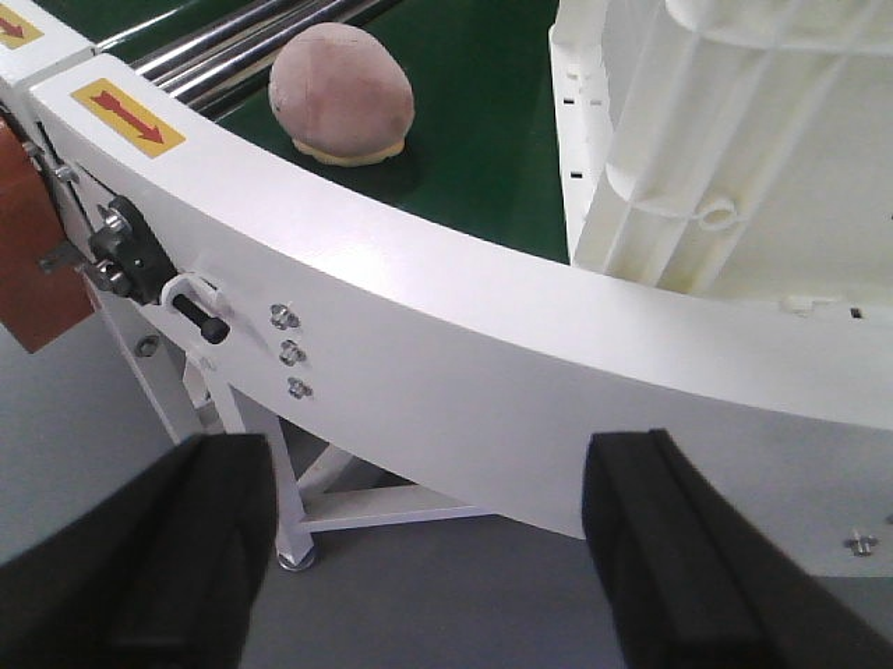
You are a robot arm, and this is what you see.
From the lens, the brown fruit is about 41.2 centimetres away.
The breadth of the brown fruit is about 8.1 centimetres.
